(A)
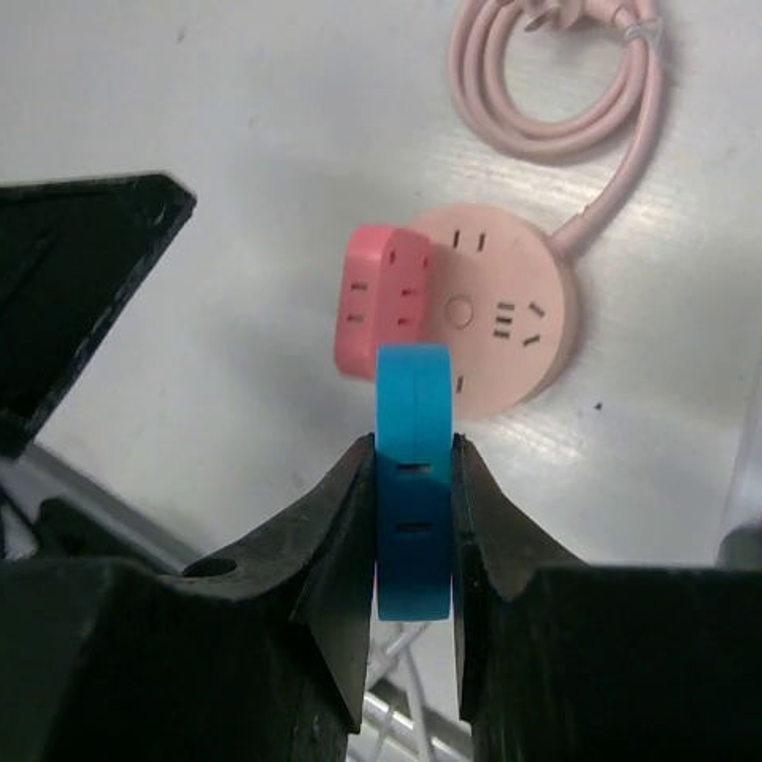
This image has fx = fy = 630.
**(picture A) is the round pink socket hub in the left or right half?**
right

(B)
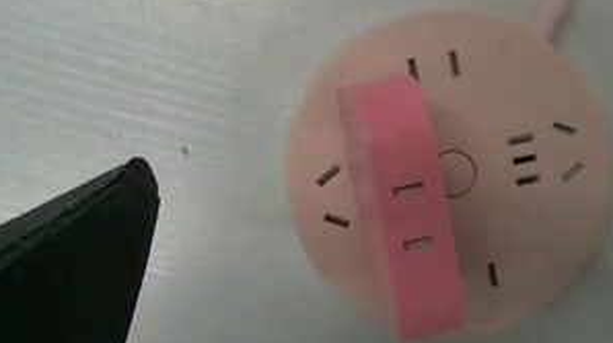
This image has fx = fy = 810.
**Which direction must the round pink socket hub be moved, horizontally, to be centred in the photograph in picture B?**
left

